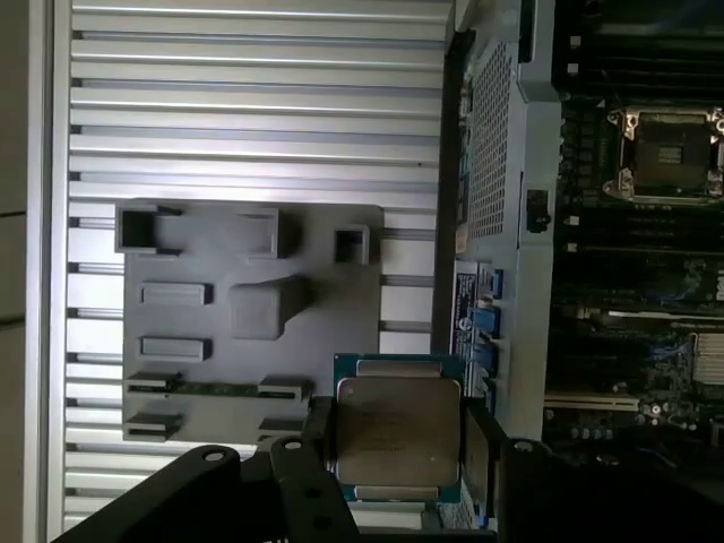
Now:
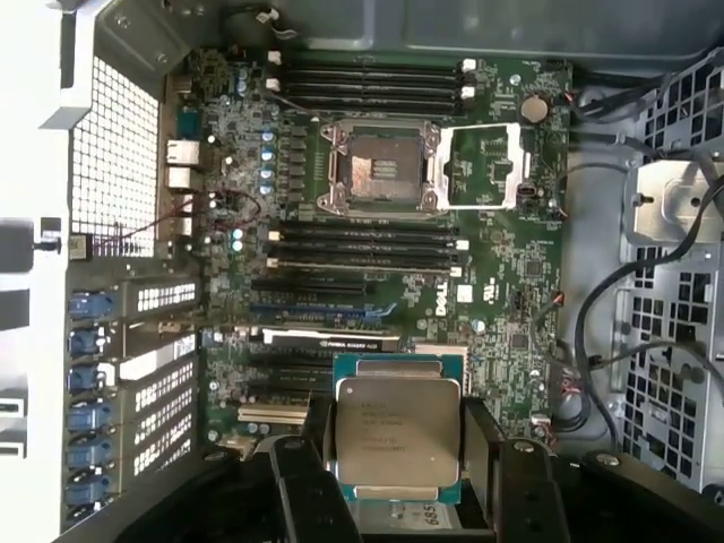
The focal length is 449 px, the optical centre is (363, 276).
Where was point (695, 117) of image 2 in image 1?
out of view
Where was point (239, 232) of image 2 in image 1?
hidden
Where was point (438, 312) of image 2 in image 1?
[718, 297]
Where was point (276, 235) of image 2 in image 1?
[576, 220]
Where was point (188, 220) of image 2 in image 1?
hidden
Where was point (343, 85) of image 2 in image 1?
[632, 71]
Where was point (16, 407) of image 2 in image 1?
[292, 394]
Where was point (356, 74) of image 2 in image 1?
[646, 60]
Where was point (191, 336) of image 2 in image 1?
hidden
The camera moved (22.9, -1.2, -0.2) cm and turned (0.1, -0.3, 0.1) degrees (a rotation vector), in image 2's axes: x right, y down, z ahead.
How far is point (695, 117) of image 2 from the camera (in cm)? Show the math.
Match in image 1: out of view, so can't triangulate
Estimated depth ~ 29.9 cm
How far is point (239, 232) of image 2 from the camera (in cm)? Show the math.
Match in image 1: hidden, so can't triangulate
Estimated depth ~ 34.9 cm
